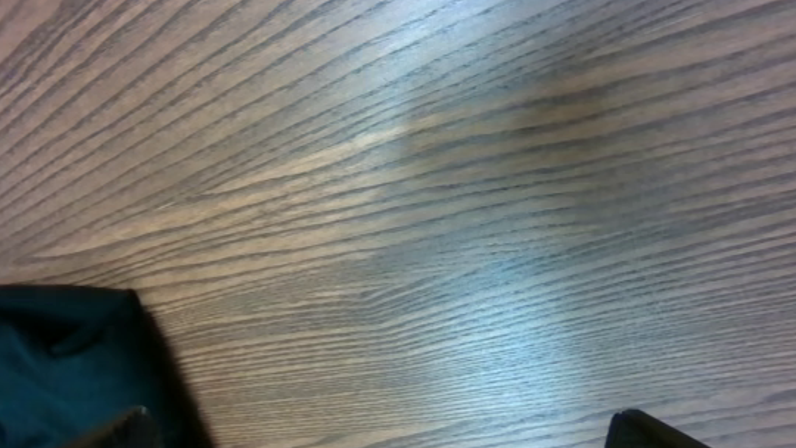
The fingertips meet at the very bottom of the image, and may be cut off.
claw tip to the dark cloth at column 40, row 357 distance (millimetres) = 281
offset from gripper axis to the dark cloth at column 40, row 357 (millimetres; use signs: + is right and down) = (-206, 101)
